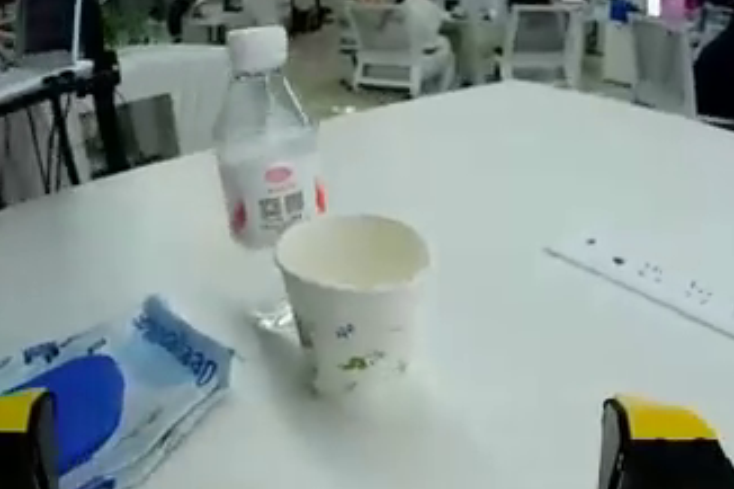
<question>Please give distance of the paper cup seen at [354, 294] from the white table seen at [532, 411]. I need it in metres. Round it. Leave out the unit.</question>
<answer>0.12</answer>
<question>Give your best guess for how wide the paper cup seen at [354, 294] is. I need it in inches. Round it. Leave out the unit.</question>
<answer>2</answer>
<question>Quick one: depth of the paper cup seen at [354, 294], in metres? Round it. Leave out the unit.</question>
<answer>0.19</answer>
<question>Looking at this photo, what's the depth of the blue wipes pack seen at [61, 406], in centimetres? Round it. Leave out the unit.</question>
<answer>21</answer>
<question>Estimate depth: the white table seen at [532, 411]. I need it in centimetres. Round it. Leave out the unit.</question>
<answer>21</answer>
